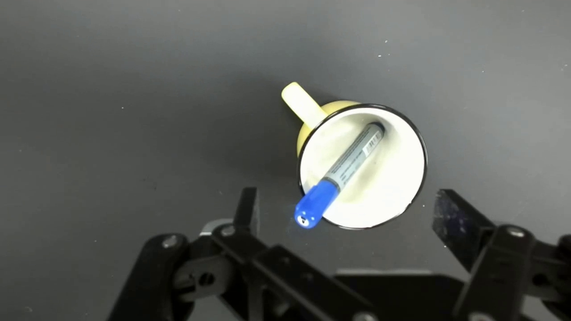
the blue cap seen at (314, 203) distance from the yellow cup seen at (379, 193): 7.0 centimetres
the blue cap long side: 4.0 centimetres
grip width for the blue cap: 1.8 centimetres
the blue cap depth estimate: 23.0 centimetres
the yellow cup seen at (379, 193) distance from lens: 27.0 centimetres
